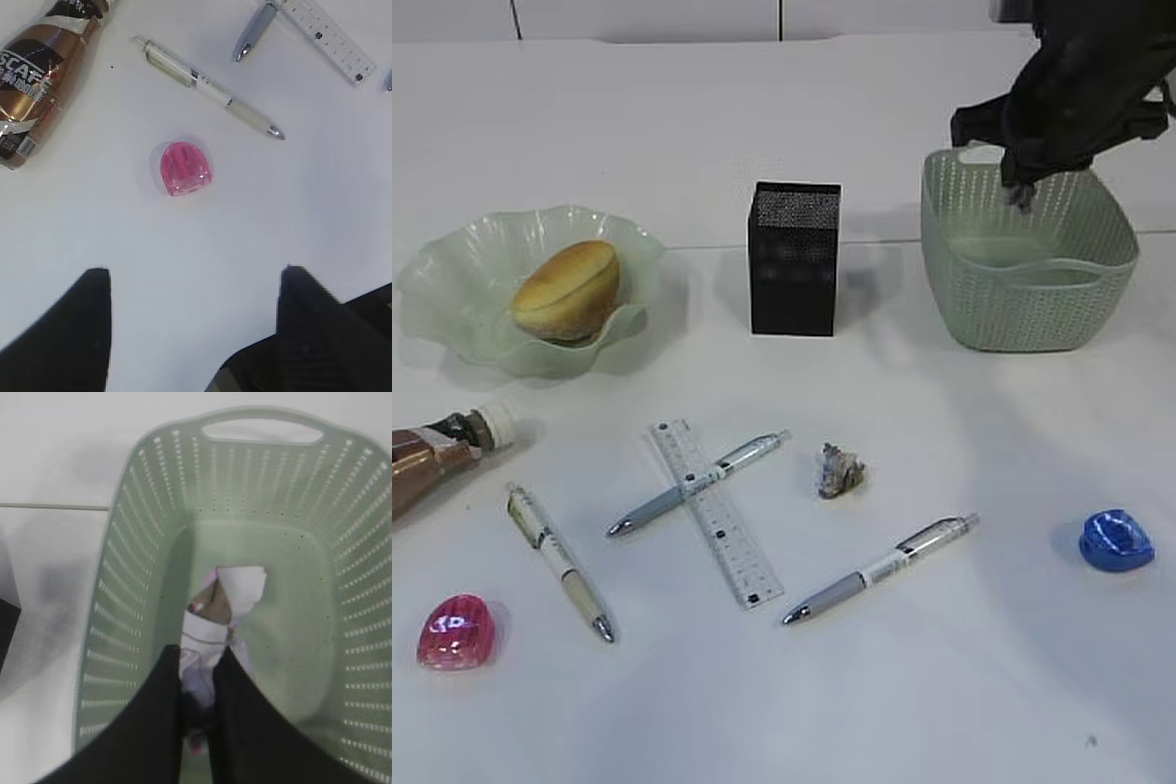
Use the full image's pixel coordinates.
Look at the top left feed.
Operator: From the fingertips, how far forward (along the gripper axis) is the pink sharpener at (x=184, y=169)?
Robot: About 10.3 in.
